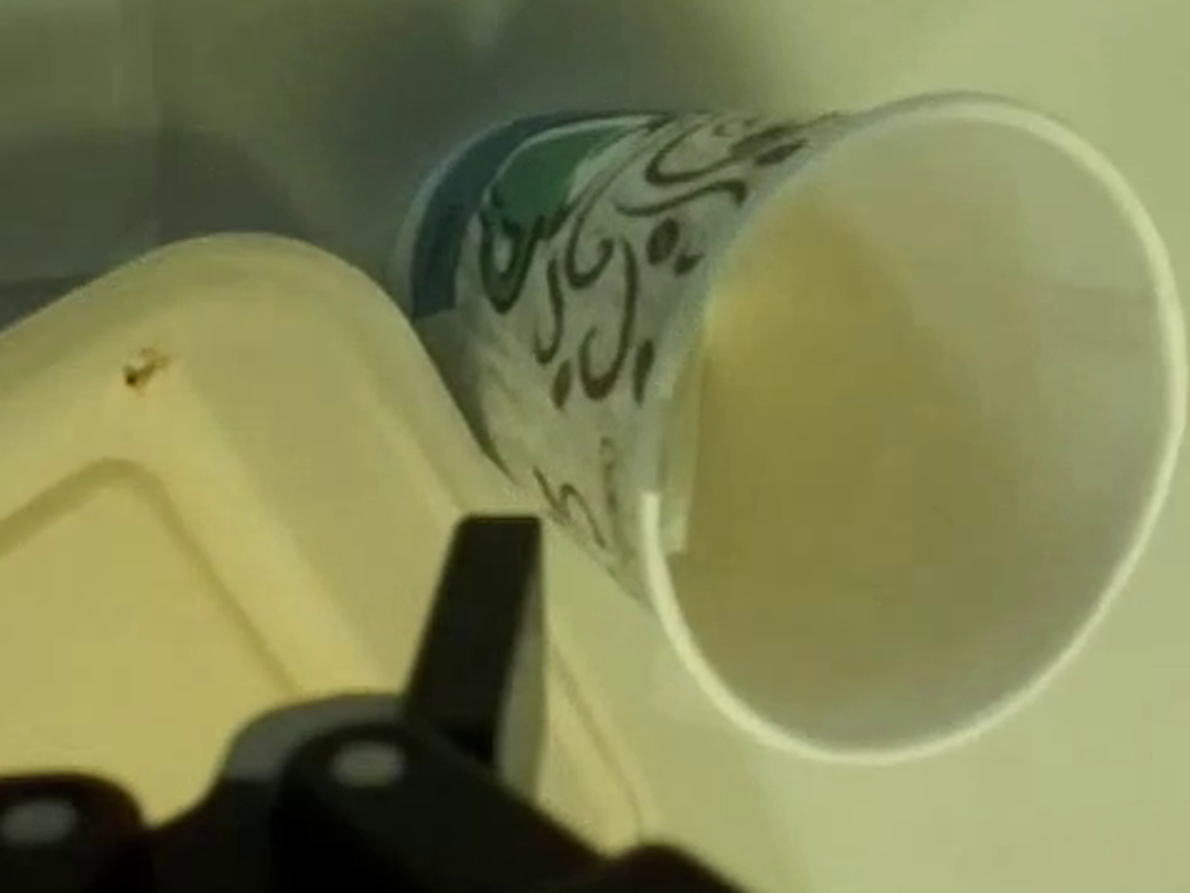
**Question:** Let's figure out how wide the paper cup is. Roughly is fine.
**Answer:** 10cm

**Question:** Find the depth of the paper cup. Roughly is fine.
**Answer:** 31cm

